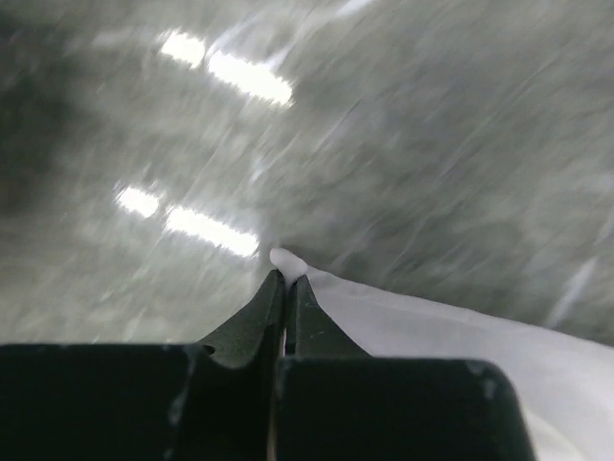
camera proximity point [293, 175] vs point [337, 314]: point [293, 175]
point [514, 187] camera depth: 5.4 inches
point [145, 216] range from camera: 5.9 inches
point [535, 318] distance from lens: 6.0 inches
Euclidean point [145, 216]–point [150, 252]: 0.6 inches
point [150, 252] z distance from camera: 6.0 inches
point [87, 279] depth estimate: 6.3 inches
